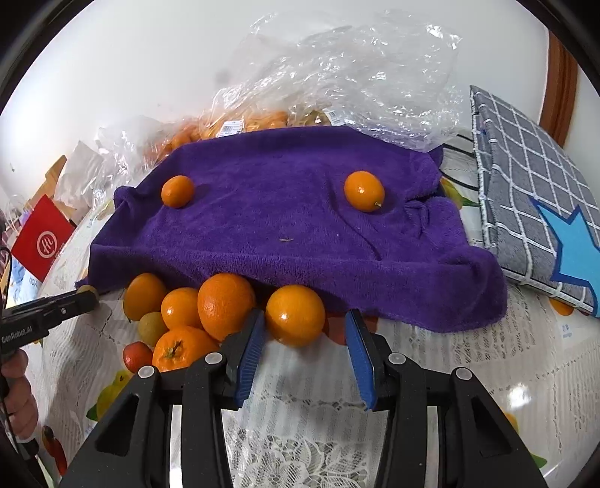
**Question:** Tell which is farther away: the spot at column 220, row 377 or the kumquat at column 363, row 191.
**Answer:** the kumquat at column 363, row 191

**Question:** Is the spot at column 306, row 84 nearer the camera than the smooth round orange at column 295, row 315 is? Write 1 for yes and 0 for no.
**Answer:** 0

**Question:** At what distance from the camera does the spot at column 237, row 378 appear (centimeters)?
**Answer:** approximately 6.6 centimeters

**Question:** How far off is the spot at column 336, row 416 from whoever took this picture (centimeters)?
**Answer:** approximately 9.8 centimeters

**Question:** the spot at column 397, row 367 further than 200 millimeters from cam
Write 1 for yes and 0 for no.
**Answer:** 0

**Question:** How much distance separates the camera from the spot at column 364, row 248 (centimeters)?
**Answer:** approximately 15.9 centimeters

